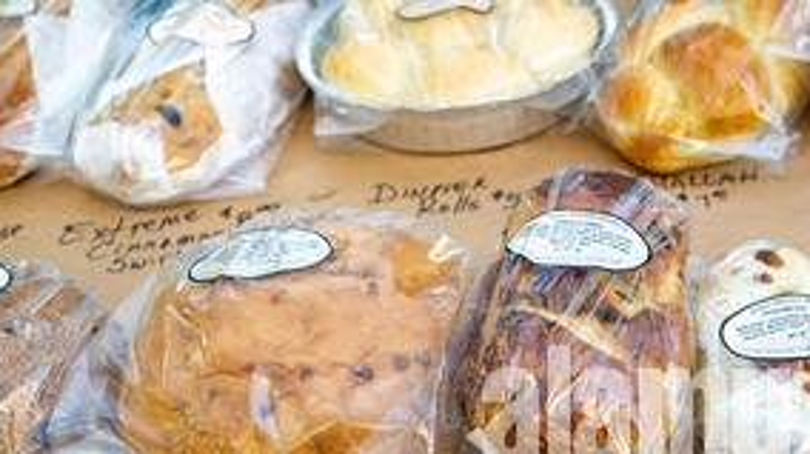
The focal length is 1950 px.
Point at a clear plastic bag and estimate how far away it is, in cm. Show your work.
Pixel: (278, 369)
Endpoints: (55, 446), (460, 301)
Apparent span = √((460 − 55)² + (446 − 301)²) = 430 px
True span ≈ 21.5 cm
Distance = focal length × true span / apparent span = 1950 × 21.5 / 430 = 97.5 cm
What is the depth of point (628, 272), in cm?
97.6
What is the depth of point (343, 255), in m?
1.02
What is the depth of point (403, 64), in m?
1.20
